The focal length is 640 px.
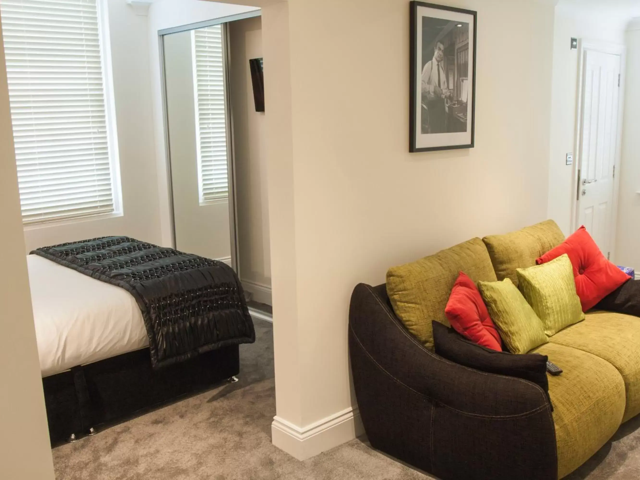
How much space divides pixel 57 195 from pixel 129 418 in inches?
88.9

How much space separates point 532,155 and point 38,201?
11.7ft

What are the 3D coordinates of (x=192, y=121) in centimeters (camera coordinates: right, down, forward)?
(-102, -94, 510)

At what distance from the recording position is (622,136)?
5.40m

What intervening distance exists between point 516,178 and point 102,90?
10.6 feet

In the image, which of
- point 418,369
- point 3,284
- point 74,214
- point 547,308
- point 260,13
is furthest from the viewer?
point 74,214

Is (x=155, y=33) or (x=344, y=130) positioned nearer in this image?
(x=344, y=130)

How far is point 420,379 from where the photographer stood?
2623 mm

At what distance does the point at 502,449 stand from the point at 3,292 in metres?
1.80

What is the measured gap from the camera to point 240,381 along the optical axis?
3755mm

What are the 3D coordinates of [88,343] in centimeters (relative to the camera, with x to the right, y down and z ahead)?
(-111, 50, 309)

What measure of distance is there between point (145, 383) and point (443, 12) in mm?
2450

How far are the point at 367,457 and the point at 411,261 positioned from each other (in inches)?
39.1

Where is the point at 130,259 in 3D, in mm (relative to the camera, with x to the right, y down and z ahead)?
(-1143, 118, 3857)

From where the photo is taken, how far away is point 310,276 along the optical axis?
2.84m

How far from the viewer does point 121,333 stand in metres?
3.20

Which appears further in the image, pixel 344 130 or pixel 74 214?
pixel 74 214

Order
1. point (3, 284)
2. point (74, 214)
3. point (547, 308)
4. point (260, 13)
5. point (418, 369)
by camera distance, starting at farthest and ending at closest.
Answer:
point (74, 214)
point (260, 13)
point (547, 308)
point (418, 369)
point (3, 284)

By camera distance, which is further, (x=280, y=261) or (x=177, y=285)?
(x=177, y=285)

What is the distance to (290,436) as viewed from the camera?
2936mm

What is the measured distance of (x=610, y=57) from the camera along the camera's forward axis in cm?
511

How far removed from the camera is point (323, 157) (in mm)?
2816

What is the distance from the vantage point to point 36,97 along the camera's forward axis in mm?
4707
